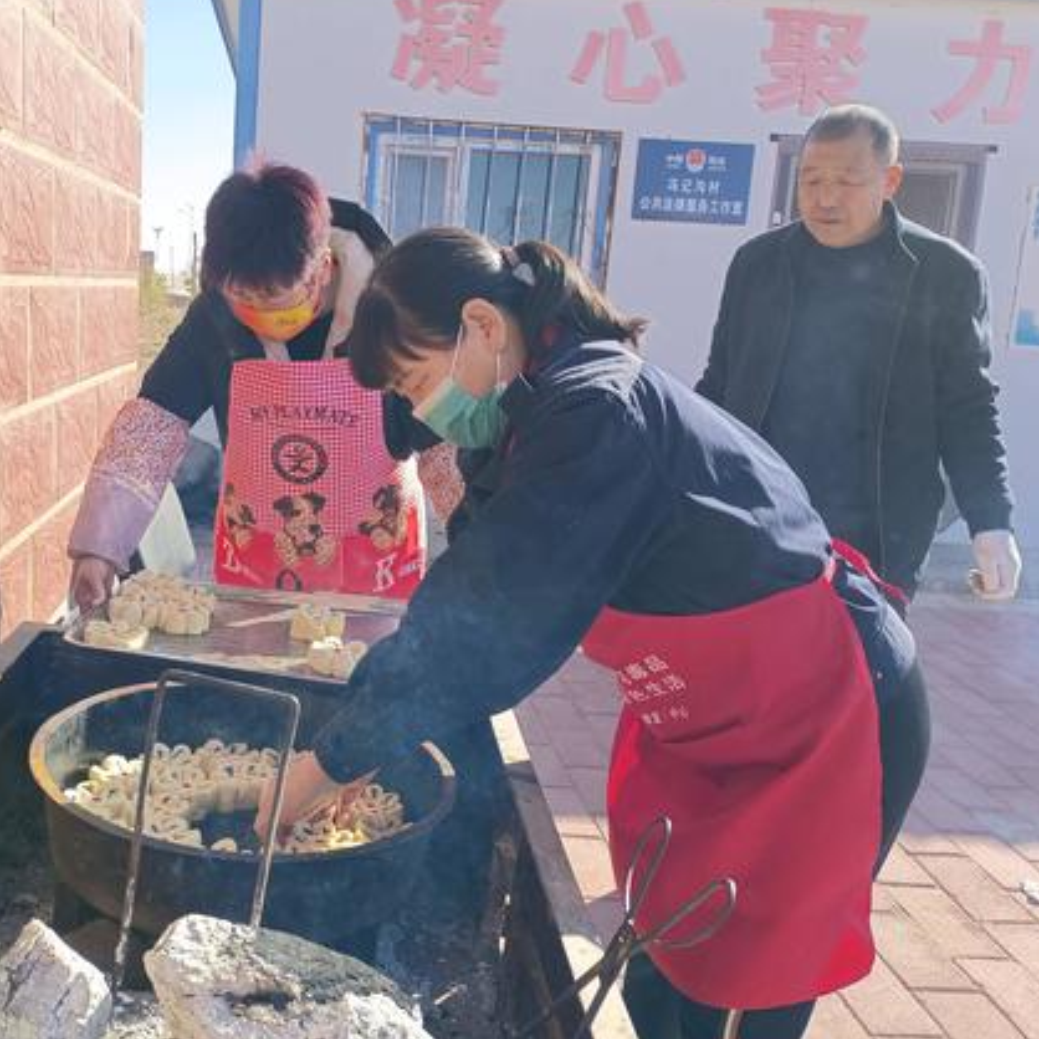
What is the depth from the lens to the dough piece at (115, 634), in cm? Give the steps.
Edges: (82, 630), (147, 639)
Real size parallel to the image plane: about 12.8 cm
Apparent size = sqrt((147 - 82)^2 + (639 - 630)^2) = 66 px
Focal length: about 1180 px
Depth = focal length * real size / apparent size = 1180 * 12.8 / 66 = 228.8 cm
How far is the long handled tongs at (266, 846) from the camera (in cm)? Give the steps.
Edges: (177, 668), (117, 991)
Real size parallel to the image plane: about 37.1 cm
Apparent size = sqrt((177 - 117)^2 + (991 - 668)^2) = 329 px
Depth = focal length * real size / apparent size = 1180 * 37.1 / 329 = 133.1 cm
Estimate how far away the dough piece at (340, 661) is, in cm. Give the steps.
Edges: (306, 653), (365, 653)
Real size parallel to the image plane: about 11.1 cm
Apparent size = 365 - 306 = 59 px
Depth = focal length * real size / apparent size = 1180 * 11.1 / 59 = 222.0 cm
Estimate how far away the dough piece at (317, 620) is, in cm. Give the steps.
Edges: (290, 622), (345, 622)
Real size parallel to the image plane: about 11.4 cm
Apparent size = 345 - 290 = 55 px
Depth = focal length * real size / apparent size = 1180 * 11.4 / 55 = 244.6 cm
